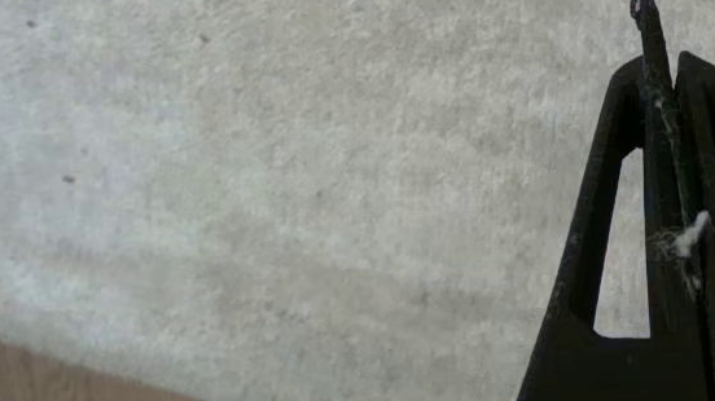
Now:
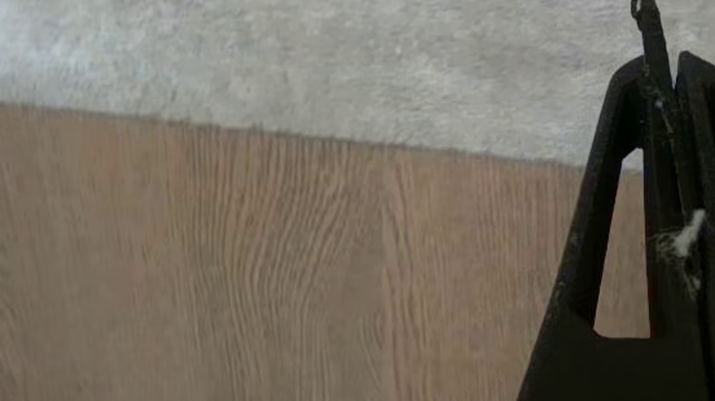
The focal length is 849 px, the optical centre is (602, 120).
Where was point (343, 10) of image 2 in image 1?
[455, 352]
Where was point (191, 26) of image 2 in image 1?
[293, 339]
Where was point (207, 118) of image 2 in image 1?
out of view
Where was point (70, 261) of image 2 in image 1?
out of view
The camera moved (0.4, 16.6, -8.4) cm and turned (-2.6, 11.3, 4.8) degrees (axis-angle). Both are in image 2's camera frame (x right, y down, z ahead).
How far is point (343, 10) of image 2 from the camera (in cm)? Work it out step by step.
Same point in image 1: (455, 352)
Lens distortion: small
Corrected for the turn = (455, 352) rotated by (2.6, -11.3, -4.8) degrees = (297, 341)
Shift in y = 341 - 10 = 331 px
Pixels from centre = 341 - 120 = 221 px
Depth = (focal length · move down - pixels from centre · move ahead) / shift = (849 · 16.6 - 221 · (-8.4)) / 331 = (14093.4 - (-1856.4)) / 331 = 15949.8 / 331 = 48.2 cm
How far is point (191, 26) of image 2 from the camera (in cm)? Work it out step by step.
Same point in image 1: (293, 339)
Lens distortion: small
Corrected for the turn = (293, 339) rotated by (2.6, -11.3, -4.8) degrees = (112, 352)
Shift in y = 352 - 26 = 326 px
Pixels from centre = 352 - 120 = 232 px
Depth = (focal length · move down - pixels from centre · move ahead) / shift = (849 · 16.6 - 232 · (-8.4)) / 326 = (14093.4 - (-1948.8)) / 326 = 16042.2 / 326 = 49.2 cm
